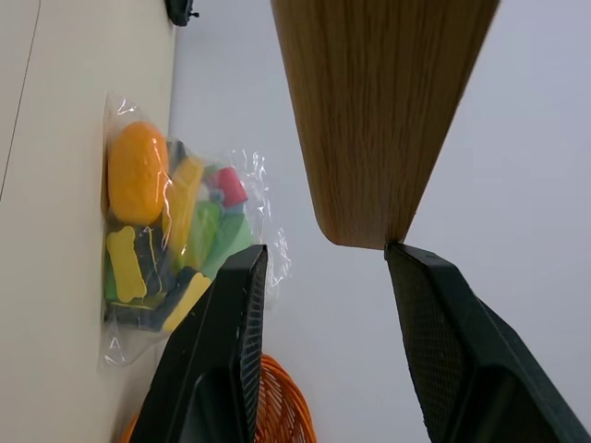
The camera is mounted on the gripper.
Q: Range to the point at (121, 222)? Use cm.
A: 32.2 cm
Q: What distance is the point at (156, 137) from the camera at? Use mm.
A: 339 mm
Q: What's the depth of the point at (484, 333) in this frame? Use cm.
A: 6.2 cm
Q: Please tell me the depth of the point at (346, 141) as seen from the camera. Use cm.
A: 7.6 cm
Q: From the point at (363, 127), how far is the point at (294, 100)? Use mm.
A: 15 mm
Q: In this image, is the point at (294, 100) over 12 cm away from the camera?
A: no
